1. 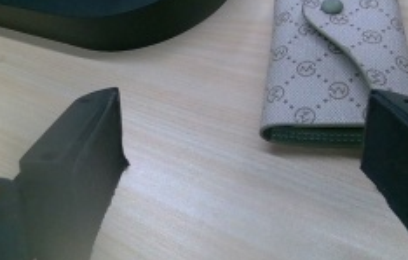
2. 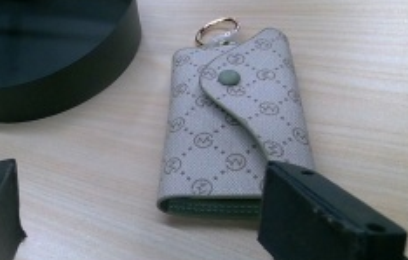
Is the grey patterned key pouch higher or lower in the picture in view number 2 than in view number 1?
lower

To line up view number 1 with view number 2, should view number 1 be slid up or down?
down

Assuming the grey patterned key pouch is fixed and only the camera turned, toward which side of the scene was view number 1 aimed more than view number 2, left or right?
left

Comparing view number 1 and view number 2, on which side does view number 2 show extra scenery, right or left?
right

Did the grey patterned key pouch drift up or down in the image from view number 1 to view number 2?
down

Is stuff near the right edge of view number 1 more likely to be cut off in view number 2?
no

